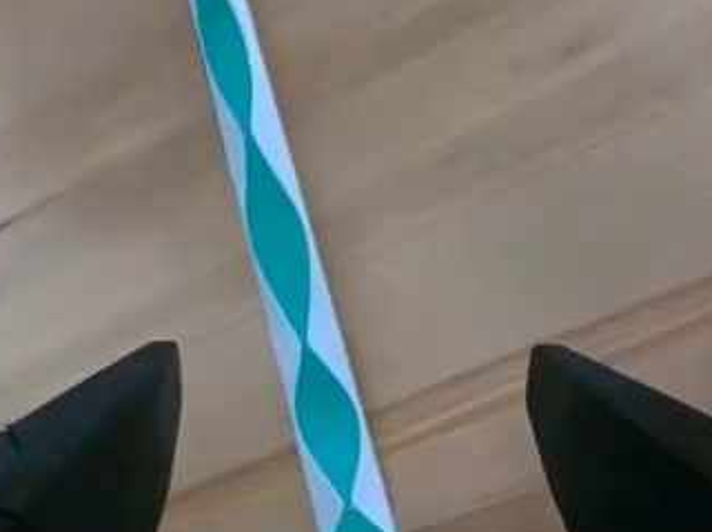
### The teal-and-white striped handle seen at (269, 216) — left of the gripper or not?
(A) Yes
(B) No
(A) Yes

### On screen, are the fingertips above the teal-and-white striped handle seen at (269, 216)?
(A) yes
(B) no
(B) no

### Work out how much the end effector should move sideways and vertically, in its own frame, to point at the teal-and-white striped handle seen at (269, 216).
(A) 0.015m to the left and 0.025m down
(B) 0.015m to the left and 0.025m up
(B) 0.015m to the left and 0.025m up

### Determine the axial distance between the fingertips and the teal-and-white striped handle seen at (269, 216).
0.006m

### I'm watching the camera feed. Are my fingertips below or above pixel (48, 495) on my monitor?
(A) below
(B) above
(B) above

